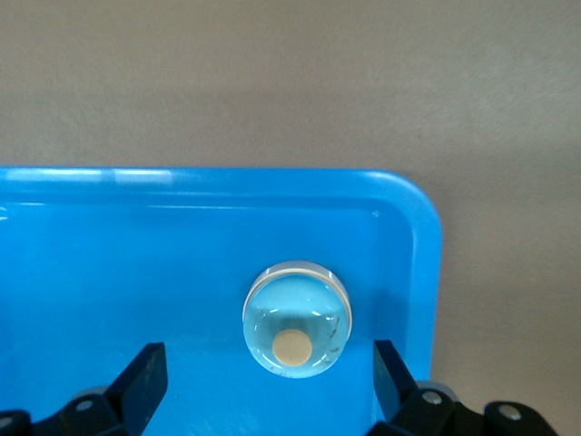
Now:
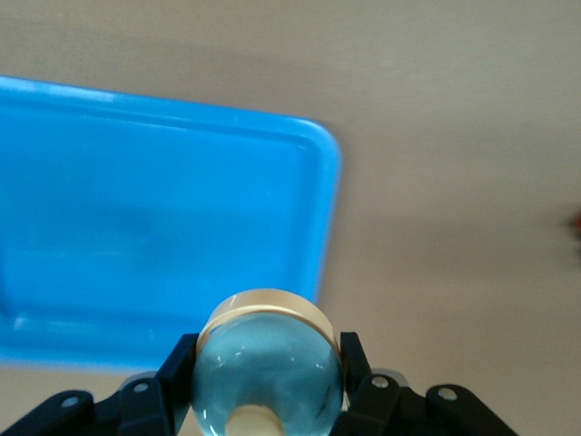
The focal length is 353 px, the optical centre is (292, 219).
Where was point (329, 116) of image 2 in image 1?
[410, 163]
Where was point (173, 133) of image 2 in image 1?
[187, 213]
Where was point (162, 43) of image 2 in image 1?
[164, 95]
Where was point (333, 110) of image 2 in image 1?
[416, 152]
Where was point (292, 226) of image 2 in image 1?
[371, 333]
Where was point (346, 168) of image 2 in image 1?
[446, 237]
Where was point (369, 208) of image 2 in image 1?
[491, 295]
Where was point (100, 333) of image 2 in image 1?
out of view
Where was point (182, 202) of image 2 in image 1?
[206, 308]
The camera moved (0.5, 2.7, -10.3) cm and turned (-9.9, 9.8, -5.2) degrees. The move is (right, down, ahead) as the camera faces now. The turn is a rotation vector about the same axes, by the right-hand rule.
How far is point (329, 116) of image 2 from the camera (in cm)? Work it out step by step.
Same point in image 1: (410, 163)
Lens distortion: small
Without the rotation = (410, 163) rotated by (9.9, -9.8, 5.2) degrees = (356, 110)
Parallax in x = 356 − 329 = 27 px
Pixels from centre = 356 − 292 = 64 px
Depth = (focal length × move right − pixels from centre × move ahead) / parallax = (353 × 0.5 − 64 × (-10.3)) / 27 = (176.5 − (-659.2)) / 27 = 835.7 / 27 = 31.0 cm
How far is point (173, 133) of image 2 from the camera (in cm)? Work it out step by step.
Same point in image 1: (187, 213)
Lens distortion: small
Without the rotation = (187, 213) rotated by (9.9, -9.8, 5.2) degrees = (118, 135)
Parallax in x = 118 − 173 = -55 px
Pixels from centre = 118 − 292 = -174 px
Depth = (focal length × move right − pixels from centre × move ahead) / parallax = (353 × 0.5 − (-174) × (-10.3)) / (-55) = (176.5 − 1792.2) / (-55) = -1615.7 / (-55) = 29.4 cm
